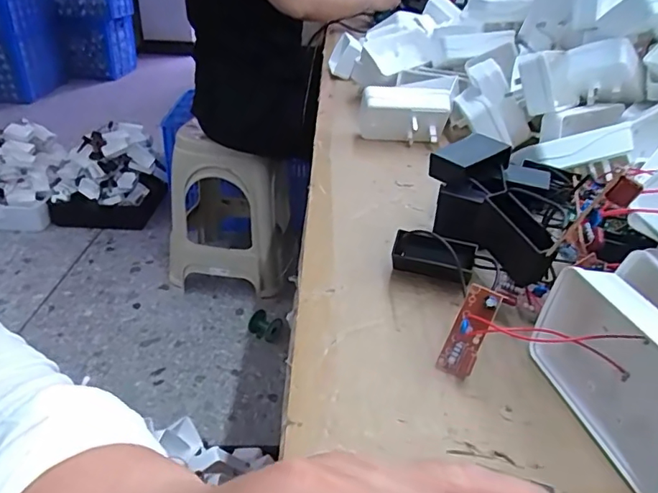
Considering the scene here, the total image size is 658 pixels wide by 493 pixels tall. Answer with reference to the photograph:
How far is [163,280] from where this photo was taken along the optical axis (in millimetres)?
1683

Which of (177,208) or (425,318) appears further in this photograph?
(177,208)

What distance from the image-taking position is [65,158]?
2.06 m

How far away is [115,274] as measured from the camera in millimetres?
1733

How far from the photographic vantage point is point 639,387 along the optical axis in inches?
9.16

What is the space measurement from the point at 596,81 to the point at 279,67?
972 millimetres

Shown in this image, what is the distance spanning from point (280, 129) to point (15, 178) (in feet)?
3.64

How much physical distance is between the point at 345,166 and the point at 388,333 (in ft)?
0.80

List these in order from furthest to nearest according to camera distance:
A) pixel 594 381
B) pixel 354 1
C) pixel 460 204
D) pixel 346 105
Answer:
pixel 354 1 → pixel 346 105 → pixel 460 204 → pixel 594 381

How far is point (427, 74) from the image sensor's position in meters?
0.63

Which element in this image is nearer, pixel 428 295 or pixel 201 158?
pixel 428 295

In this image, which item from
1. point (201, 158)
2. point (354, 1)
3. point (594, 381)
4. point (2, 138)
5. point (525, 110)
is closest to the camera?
point (594, 381)

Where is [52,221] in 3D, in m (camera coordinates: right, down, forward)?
(-1.056, -0.096, 1.967)

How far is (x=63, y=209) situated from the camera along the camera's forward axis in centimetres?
197.6

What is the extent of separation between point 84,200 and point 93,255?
0.32m

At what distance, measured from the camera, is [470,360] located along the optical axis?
0.25 m

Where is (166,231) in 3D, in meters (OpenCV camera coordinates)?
(-0.599, -0.055, 1.900)

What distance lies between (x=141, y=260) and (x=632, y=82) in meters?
1.60

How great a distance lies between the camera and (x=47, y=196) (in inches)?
76.51

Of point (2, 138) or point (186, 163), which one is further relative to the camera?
point (2, 138)

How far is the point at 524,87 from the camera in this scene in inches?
20.54

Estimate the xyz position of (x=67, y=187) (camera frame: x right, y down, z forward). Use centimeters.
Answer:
(-98.9, -22.3, 195.4)

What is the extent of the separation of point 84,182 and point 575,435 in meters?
2.01
